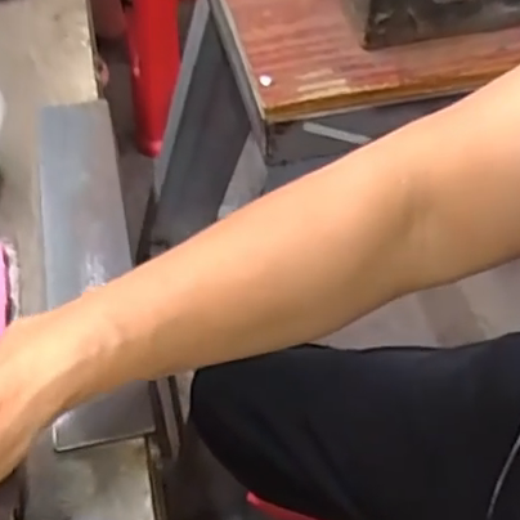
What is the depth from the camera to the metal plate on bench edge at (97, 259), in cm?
43.3
